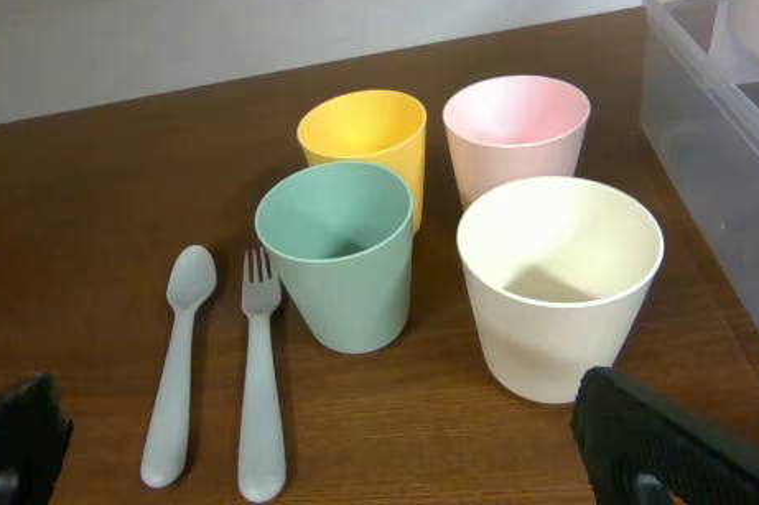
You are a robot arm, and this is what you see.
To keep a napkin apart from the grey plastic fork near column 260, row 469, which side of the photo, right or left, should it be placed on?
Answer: right
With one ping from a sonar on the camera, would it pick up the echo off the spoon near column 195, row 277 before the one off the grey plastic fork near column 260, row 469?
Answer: no
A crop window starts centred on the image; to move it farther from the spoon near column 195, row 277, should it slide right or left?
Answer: right
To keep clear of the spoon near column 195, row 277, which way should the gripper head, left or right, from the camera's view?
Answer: right
